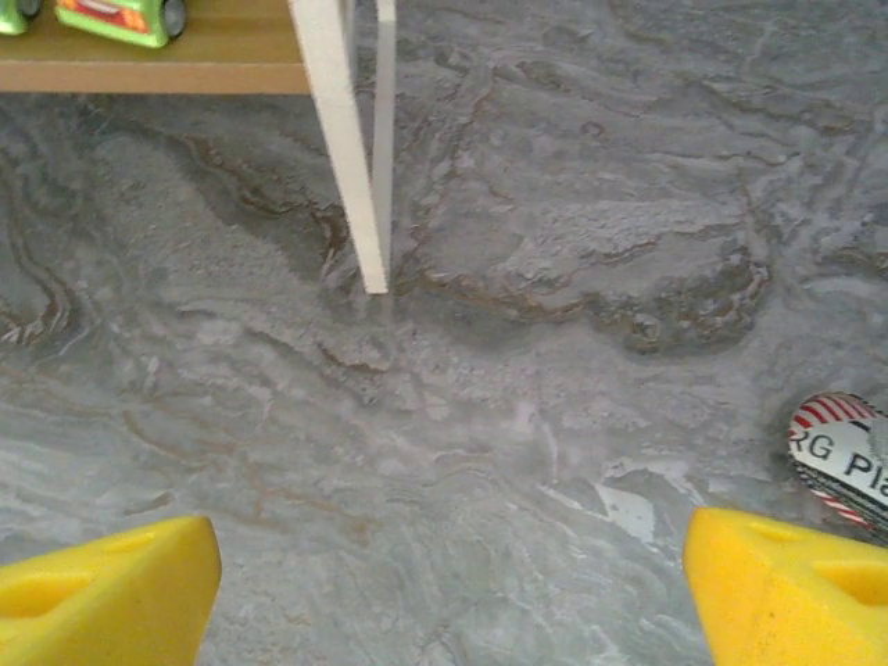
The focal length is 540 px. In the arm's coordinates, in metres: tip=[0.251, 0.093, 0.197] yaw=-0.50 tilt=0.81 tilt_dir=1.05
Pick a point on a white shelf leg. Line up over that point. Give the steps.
White shelf leg: at (322, 21)
Spot straight below the gripper: (442, 543)
Error right in the picture ≈ -0.029 m
Error up in the picture ≈ 0.121 m
Picture right, in the arm's axes = (cos(yaw), sin(yaw)) = (cos(-0.50), sin(-0.50)) = (0.878, -0.479)
Picture up, in the arm's axes = (-sin(yaw), cos(yaw)) = (0.479, 0.878)
Move = error right × picture right + error up × picture up = -0.029 × (0.878, -0.479) + 0.121 × (0.479, 0.878) = (0.032, 0.120) m
Goal = tip + move = (0.251, 0.093) + (0.032, 0.120) = (0.283, 0.213) m
Distance to move = √(0.032² + 0.120²) = 0.124 m
Lined up before moving (within 0.02 m)? 0.124 ≥ 0.02, so no
